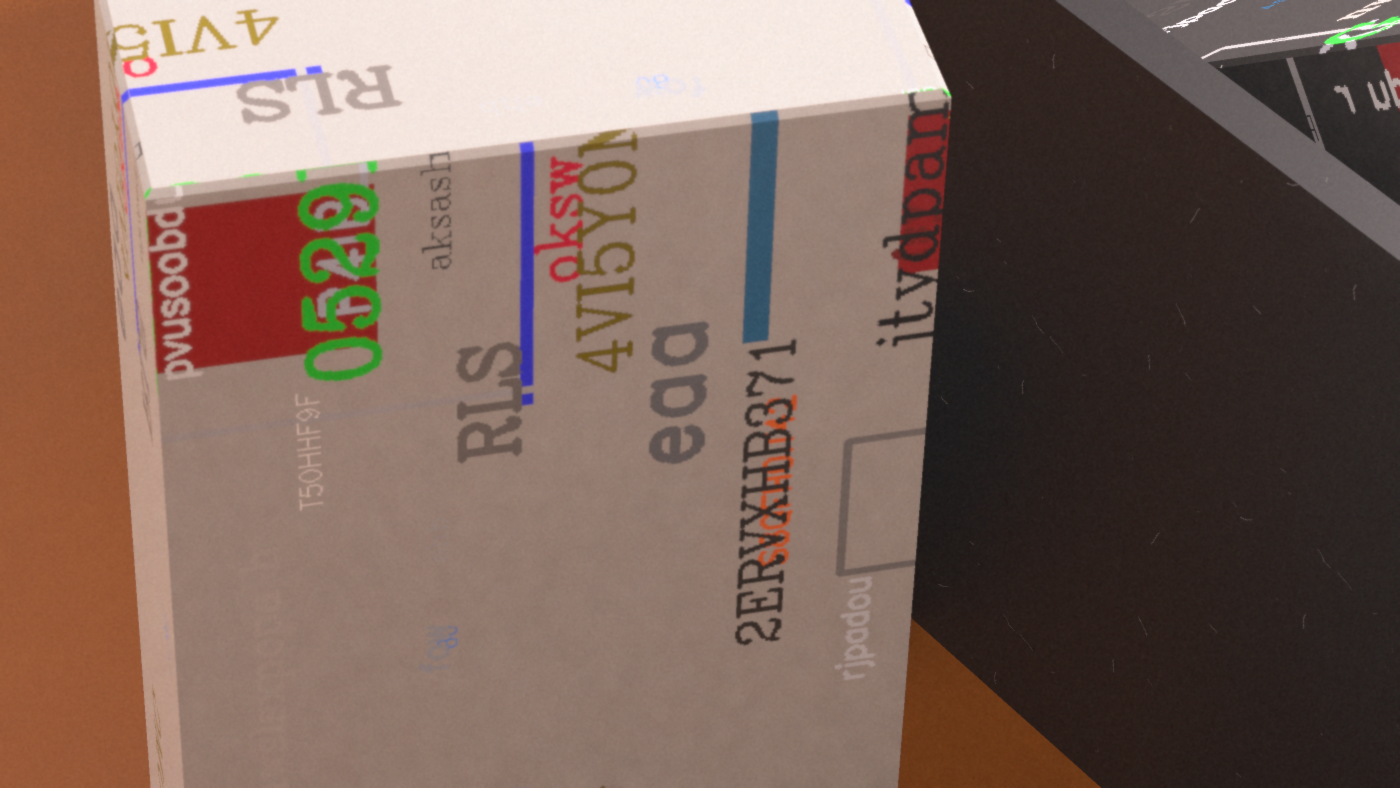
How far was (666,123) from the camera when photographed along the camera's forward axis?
0.50 metres

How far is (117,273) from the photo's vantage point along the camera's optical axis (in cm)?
54.1

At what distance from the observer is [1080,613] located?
2.113 ft

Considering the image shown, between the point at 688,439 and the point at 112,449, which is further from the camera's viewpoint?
the point at 112,449

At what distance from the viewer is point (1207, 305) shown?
591 mm

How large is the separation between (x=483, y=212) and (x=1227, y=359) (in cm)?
12.7

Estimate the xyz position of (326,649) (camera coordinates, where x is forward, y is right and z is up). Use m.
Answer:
(0.538, -0.042, -0.029)

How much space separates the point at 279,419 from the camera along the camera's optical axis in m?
0.51

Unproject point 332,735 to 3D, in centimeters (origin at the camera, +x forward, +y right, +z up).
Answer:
(54.7, -4.2, -3.9)

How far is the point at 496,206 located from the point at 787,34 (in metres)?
0.04

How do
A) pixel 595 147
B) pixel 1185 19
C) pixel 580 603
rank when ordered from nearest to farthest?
1. pixel 595 147
2. pixel 580 603
3. pixel 1185 19

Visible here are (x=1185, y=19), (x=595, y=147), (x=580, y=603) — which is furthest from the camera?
(x=1185, y=19)

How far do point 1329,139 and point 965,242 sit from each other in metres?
0.05

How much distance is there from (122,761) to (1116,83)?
171 millimetres

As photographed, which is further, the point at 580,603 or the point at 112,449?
the point at 112,449

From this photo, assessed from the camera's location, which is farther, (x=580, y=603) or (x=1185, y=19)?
(x=1185, y=19)

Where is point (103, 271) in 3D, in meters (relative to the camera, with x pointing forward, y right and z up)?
(0.733, -0.091, 0.019)

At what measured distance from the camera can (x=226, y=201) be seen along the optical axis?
1.615ft

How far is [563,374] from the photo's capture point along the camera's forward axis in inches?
20.43

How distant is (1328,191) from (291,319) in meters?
0.13

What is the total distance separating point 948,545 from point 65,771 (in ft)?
0.41

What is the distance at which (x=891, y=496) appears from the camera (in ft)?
1.78

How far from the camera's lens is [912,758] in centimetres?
66.1
